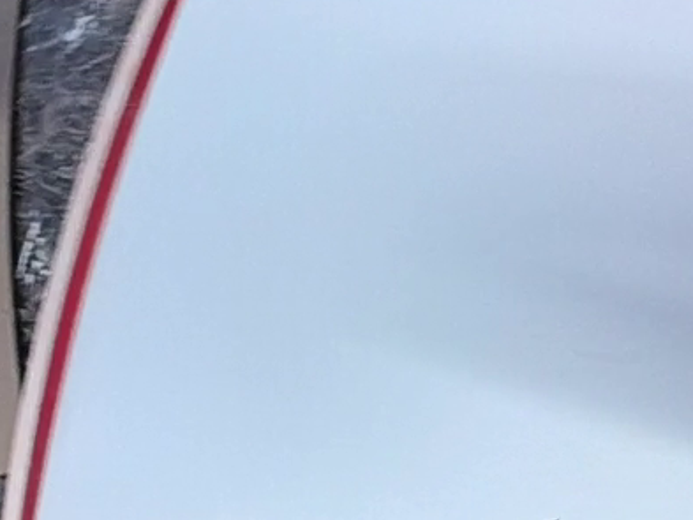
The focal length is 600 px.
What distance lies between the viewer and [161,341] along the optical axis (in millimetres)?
258

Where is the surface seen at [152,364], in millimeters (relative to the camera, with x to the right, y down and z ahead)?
(-87, 46, 259)

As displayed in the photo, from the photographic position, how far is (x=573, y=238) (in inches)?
7.10

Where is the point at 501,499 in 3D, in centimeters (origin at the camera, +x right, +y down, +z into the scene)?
(4.9, 7.6, 17.7)

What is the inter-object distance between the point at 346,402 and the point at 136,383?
10.9cm

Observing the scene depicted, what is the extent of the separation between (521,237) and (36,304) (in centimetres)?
26.6

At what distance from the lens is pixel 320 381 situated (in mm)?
216

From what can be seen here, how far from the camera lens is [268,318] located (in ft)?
0.76

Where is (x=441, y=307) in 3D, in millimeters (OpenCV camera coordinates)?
(32, 16, 199)

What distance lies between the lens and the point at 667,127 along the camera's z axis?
17.0 cm

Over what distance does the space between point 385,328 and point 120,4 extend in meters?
0.26

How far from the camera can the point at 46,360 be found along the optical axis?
0.29m

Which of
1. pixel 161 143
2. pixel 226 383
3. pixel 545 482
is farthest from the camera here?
pixel 161 143

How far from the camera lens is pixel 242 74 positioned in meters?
0.26

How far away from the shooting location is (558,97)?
0.19 meters

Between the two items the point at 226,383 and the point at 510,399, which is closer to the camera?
the point at 510,399

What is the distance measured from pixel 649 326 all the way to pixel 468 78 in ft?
0.35

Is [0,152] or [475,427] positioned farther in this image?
[0,152]

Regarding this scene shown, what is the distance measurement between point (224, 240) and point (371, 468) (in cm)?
11.0

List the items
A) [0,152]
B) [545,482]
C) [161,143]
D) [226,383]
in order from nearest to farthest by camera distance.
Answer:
[545,482] < [226,383] < [161,143] < [0,152]

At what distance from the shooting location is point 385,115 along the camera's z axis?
0.725 feet

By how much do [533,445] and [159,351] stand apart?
6.43 inches

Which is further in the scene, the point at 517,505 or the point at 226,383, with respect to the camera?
the point at 226,383
